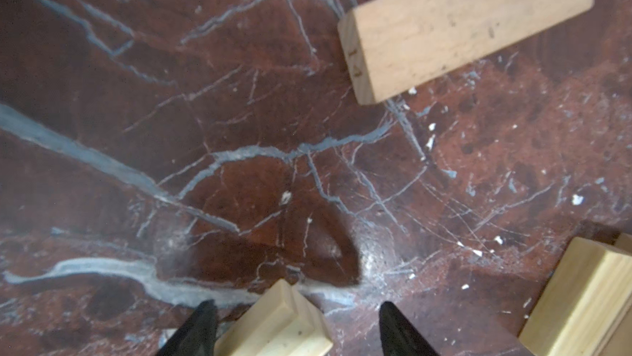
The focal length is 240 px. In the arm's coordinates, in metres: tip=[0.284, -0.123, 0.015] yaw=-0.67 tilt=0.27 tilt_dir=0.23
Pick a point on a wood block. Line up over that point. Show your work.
Wood block: pixel (471, 10)
Where the gripper would land: (298, 319)
Offset right in the picture ≈ 0.049 m
Offset up in the picture ≈ 0.099 m
Picture right, in the arm's axes = (cos(yaw), sin(yaw)) = (cos(-0.67), sin(-0.67)) = (0.784, -0.621)
Picture up, in the arm's axes = (-sin(yaw), cos(yaw)) = (0.621, 0.784)
Move = offset right × picture right + offset up × picture up = 0.049 × (0.784, -0.621) + 0.099 × (0.621, 0.784) = (0.100, 0.047) m
Goal = tip + move = (0.284, -0.123) + (0.100, 0.047) = (0.384, -0.076) m
Length of the move = √(0.100² + 0.047²) = 0.110 m
Lined up to begin with (within 0.02 m)? 0.110 ≥ 0.02, so no
